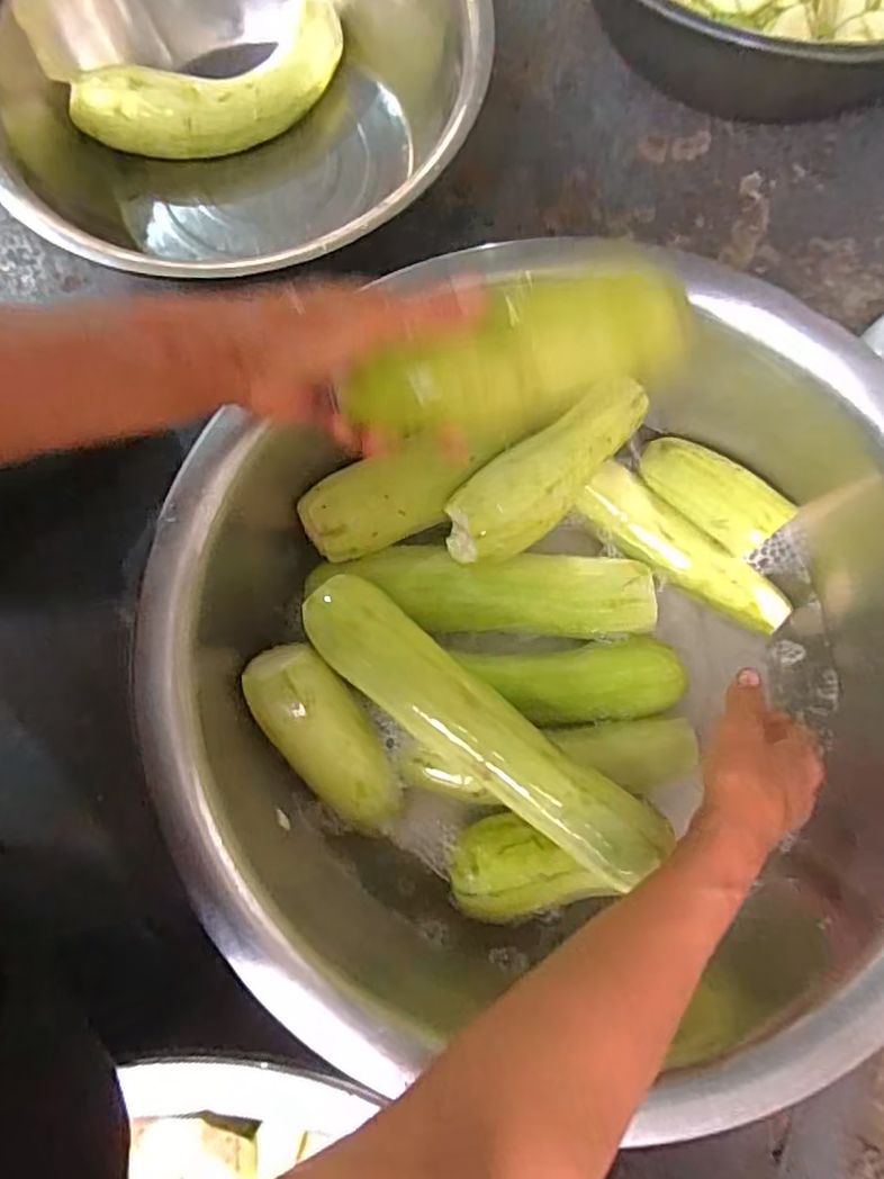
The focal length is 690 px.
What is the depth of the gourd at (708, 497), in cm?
51.8
